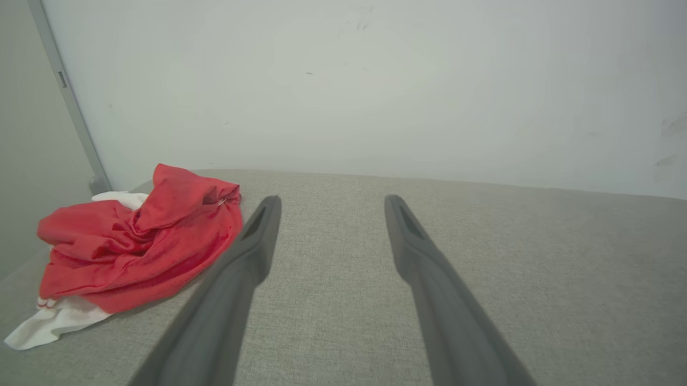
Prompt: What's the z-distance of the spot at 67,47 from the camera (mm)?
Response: Approximately 587 millimeters.

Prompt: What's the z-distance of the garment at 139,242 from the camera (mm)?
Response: Approximately 243 millimeters.

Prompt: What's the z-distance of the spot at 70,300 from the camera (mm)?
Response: Approximately 211 millimeters.

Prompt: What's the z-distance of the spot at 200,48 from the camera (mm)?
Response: Approximately 568 millimeters.

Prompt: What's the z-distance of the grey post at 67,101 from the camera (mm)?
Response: Approximately 621 millimeters.

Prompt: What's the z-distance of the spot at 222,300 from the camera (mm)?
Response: Approximately 64 millimeters.

